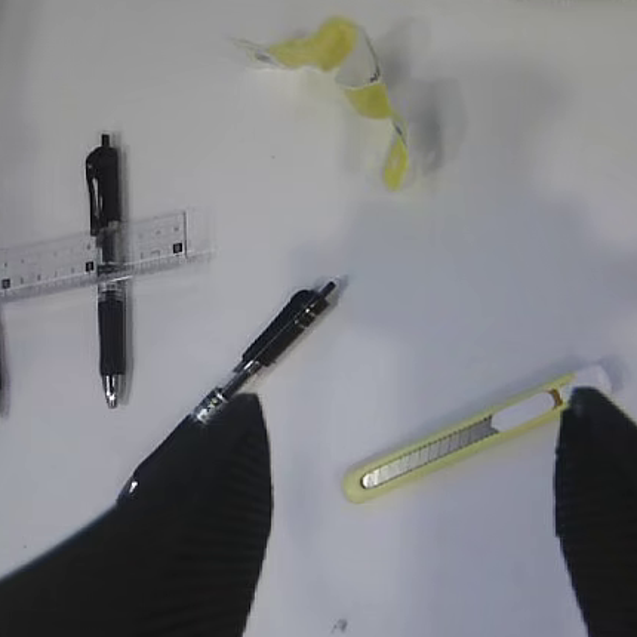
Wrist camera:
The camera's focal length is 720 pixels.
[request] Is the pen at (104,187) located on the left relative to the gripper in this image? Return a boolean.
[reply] True
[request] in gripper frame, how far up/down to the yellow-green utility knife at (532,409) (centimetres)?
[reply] Down by 11.3 cm
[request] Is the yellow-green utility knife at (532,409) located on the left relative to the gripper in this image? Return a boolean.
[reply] False
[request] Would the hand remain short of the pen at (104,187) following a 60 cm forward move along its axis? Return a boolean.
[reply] False
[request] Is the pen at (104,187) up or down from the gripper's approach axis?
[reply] Down
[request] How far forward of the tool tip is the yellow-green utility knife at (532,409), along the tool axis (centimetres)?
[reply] About 15.3 cm
